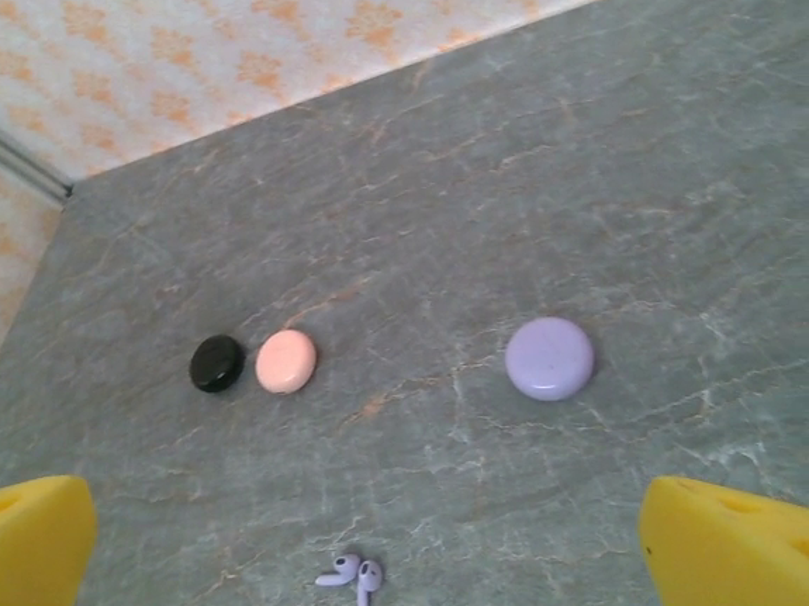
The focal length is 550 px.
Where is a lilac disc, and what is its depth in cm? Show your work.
Position in the image: (550, 352)
Endpoints: (505, 359), (593, 359)
Size in pixels = 593 − 505 = 88 px
Physical size ≈ 4.8 cm
Distance from the camera = focal length × physical size ÷ size in pixels = 550 × 4.8 ÷ 88 = 30.0 cm
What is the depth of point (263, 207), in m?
0.54
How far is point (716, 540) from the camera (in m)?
0.07
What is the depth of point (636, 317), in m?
0.32
